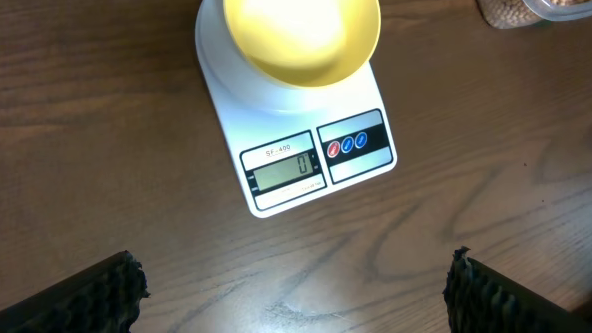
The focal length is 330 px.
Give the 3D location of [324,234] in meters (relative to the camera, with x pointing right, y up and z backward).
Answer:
(0.027, -0.065, -0.314)

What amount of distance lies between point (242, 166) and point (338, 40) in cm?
13.8

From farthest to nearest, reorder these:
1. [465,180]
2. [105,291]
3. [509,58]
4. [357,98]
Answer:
[509,58] > [465,180] > [357,98] > [105,291]

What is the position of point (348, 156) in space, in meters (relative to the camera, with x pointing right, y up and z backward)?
(0.049, 0.009, -0.305)

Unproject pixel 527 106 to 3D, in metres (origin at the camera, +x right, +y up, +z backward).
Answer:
(0.274, 0.071, -0.378)

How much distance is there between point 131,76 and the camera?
0.28m

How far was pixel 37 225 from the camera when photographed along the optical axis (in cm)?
26.1

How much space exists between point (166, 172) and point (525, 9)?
383 mm

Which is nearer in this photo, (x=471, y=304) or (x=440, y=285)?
(x=471, y=304)

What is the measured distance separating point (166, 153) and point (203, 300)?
0.13m

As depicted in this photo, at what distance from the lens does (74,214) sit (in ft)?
0.88

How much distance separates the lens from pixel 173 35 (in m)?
0.29

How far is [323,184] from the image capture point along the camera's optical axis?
0.986 feet

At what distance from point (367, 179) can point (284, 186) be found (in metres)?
0.09

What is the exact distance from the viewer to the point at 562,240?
0.38m

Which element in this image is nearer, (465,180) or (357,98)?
(357,98)

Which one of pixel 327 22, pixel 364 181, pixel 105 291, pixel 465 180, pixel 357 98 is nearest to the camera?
pixel 105 291

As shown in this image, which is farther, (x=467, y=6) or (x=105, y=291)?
(x=467, y=6)

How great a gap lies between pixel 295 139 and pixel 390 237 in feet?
0.46

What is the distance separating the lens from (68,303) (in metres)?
0.07

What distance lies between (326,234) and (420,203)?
0.11 m

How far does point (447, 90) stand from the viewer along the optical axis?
13.95 inches

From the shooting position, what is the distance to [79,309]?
0.07m
